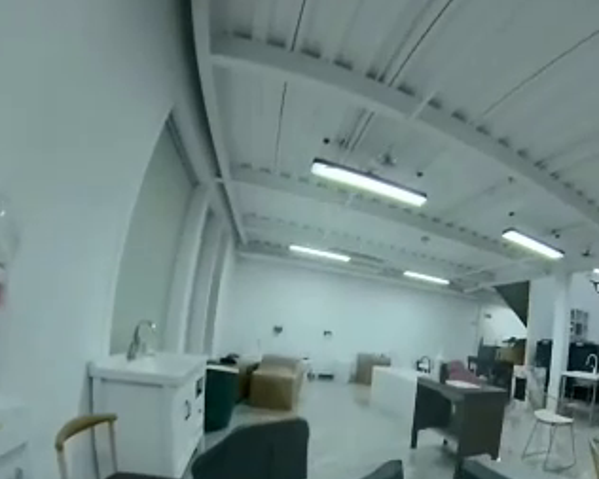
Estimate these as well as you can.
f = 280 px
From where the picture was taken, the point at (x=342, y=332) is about 494 cm away.
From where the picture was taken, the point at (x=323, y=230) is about 524 cm away.
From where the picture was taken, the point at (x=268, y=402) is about 348 cm away.
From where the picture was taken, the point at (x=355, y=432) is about 263 cm away.
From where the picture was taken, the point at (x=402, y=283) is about 496 cm away.
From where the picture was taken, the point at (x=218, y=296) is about 476 cm away.
